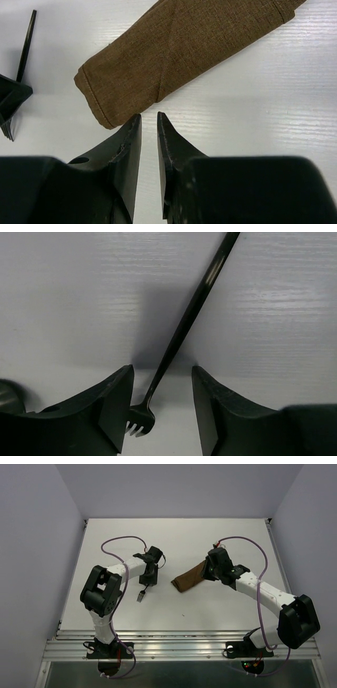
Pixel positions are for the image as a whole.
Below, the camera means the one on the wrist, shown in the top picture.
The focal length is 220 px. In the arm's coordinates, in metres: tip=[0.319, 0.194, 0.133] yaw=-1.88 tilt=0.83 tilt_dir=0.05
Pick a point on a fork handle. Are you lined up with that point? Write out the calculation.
Fork handle: at (27, 46)
Where the gripper would land if lowered straight down: (187, 97)
Offset right in the picture: about -0.228 m
Offset up in the picture: about 0.064 m
Picture right, in the arm's axes = (cos(yaw), sin(yaw)) = (cos(-1.88), sin(-1.88)) = (-0.304, -0.953)
Picture up, in the arm's axes = (-sin(yaw), cos(yaw)) = (0.953, -0.304)
Move = offset right * picture right + offset up * picture up = -0.228 * (-0.304, -0.953) + 0.064 * (0.953, -0.304) = (0.130, 0.198) m
New position = tip + move = (0.319, 0.194) + (0.130, 0.198) = (0.449, 0.392) m
Length of the move = sqrt(0.130^2 + 0.198^2) = 0.237 m
Lined up (within 0.02 m)? 0.237 >= 0.02, so no
